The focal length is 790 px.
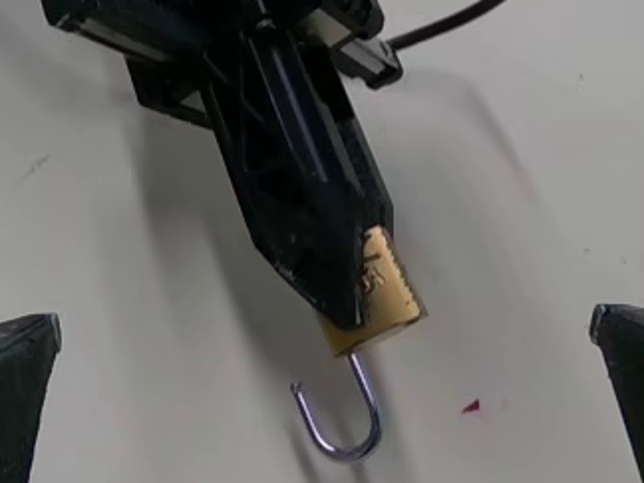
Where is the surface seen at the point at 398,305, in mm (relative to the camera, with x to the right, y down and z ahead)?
(16, 14, 171)

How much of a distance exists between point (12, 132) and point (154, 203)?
0.05m

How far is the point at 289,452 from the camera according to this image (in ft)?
0.67

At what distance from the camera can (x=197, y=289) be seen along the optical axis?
22.9cm

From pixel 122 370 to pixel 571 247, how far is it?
15.8cm

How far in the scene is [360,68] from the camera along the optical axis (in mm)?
226

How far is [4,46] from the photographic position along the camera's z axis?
273 millimetres

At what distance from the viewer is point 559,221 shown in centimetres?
28.4

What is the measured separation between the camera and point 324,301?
17.1 centimetres

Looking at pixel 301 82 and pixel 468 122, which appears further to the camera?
pixel 468 122

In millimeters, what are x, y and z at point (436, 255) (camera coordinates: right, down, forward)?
(37, 5, 260)

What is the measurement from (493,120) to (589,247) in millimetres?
63

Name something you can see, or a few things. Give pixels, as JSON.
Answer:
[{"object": "silvery shackle", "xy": [342, 414]}]

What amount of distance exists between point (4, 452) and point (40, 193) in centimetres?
17.0

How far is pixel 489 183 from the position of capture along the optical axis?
0.29 metres

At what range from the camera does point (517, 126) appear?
0.31m

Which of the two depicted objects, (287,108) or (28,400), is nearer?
(28,400)

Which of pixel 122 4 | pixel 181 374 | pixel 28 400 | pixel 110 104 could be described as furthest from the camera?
pixel 110 104
